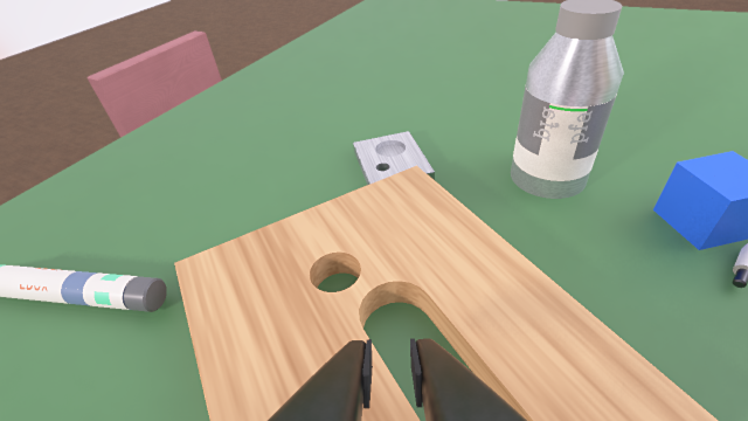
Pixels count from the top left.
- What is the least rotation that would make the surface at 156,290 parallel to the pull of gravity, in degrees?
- 0°
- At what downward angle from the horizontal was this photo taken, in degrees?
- 41°
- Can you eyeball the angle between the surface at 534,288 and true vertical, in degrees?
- 90°
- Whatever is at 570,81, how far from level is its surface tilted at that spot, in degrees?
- 62°
